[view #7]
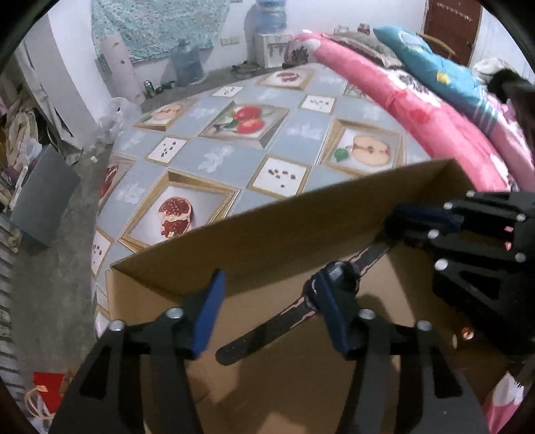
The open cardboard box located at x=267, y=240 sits 149mm from the camera.
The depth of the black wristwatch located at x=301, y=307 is 183mm.
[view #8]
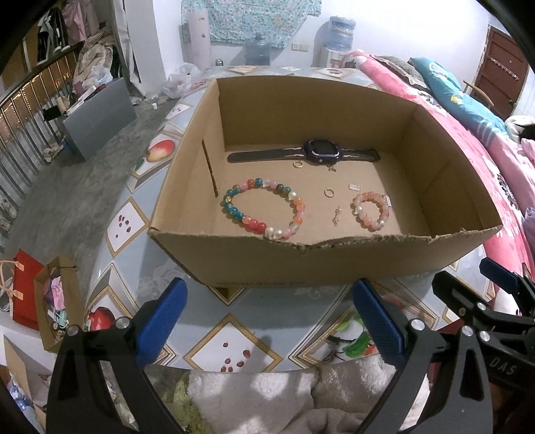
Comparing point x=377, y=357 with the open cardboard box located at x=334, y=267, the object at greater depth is point x=377, y=357.
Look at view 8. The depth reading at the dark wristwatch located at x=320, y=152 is 277mm.
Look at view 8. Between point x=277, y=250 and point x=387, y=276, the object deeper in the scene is point x=387, y=276.
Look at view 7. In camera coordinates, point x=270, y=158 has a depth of 280mm.
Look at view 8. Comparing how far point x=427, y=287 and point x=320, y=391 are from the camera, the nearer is point x=320, y=391.
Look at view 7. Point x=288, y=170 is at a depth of 268mm.
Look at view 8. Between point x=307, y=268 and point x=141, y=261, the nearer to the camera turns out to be point x=307, y=268.
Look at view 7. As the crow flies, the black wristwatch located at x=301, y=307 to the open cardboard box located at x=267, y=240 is 81mm.
